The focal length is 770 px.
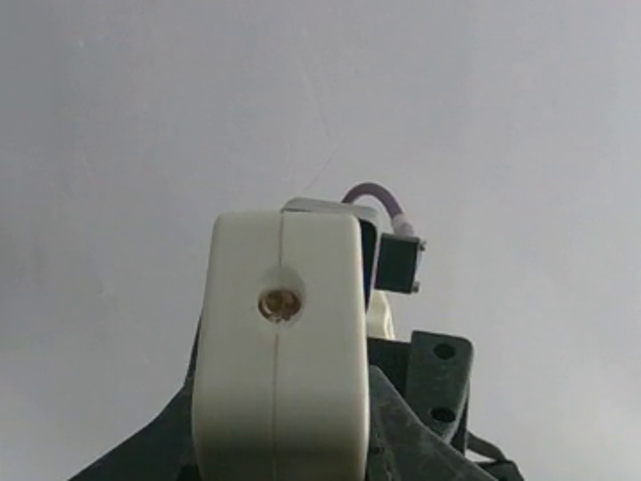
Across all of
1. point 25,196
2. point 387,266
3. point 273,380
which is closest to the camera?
point 273,380

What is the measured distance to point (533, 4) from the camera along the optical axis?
753 mm

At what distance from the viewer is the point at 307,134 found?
750 millimetres

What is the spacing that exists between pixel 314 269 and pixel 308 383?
0.051 feet

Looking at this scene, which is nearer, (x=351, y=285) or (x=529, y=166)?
(x=351, y=285)

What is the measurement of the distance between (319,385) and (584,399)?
862mm

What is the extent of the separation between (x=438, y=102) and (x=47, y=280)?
421mm

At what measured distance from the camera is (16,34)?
0.684 m

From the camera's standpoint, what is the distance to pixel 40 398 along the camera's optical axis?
771mm

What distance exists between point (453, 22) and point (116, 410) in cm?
51.4

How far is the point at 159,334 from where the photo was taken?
0.775 metres

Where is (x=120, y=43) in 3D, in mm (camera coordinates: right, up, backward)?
(-182, 178, -702)

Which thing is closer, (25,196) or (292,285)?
(292,285)

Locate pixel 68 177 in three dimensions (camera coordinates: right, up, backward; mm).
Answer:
(-238, 59, -723)

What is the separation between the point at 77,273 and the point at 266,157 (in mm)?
217

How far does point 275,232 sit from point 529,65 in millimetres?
723

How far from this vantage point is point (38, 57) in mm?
692

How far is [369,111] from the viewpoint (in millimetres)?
754

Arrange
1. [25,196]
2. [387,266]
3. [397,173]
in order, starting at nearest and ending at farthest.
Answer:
[387,266]
[25,196]
[397,173]

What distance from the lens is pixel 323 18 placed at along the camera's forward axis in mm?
726

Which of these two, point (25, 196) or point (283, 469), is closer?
point (283, 469)

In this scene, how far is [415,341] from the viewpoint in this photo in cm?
27.1

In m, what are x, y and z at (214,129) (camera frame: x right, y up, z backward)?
(-0.101, 0.105, -0.735)
